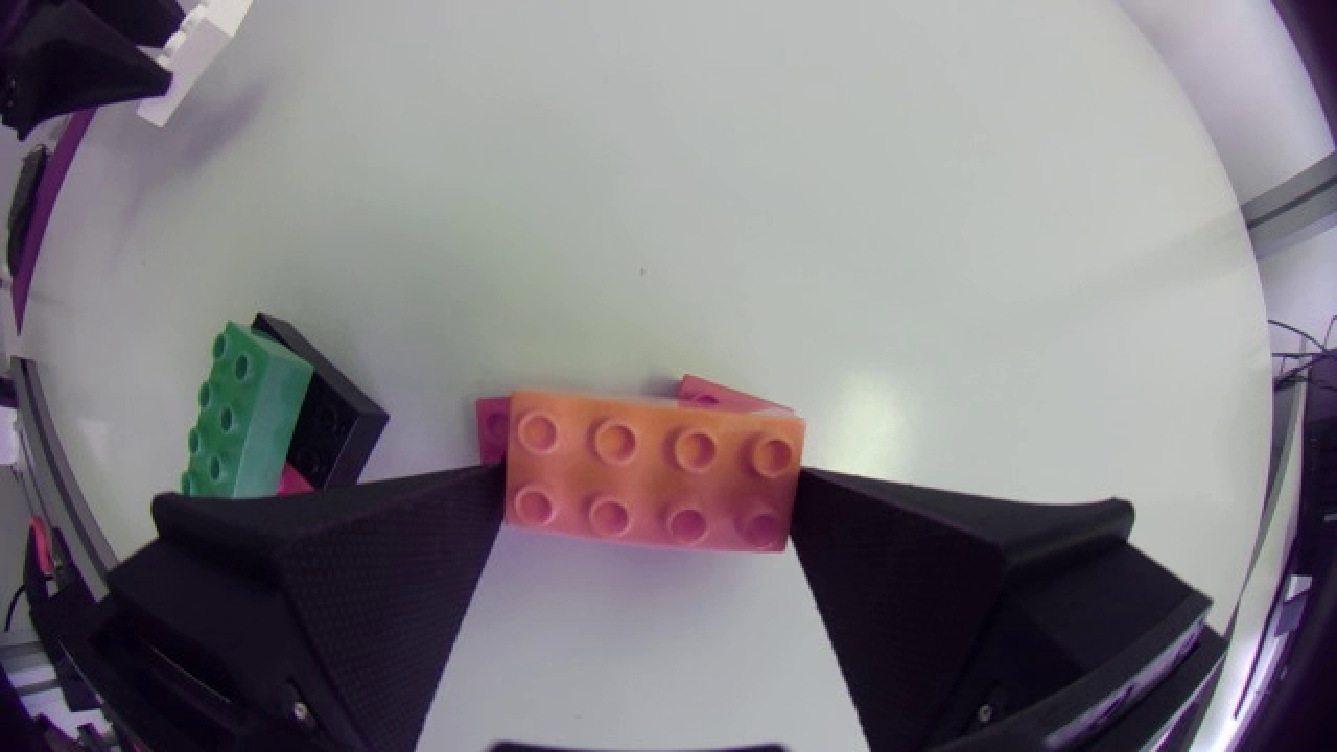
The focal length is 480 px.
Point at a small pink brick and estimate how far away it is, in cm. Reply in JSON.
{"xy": [494, 406], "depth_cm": 12.1}
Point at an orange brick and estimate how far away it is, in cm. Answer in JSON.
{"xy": [638, 471], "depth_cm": 9.9}
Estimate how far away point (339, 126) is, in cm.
15.7
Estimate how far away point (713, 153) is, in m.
0.153
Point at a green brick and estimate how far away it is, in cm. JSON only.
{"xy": [253, 393], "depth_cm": 9.6}
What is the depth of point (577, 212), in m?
0.150
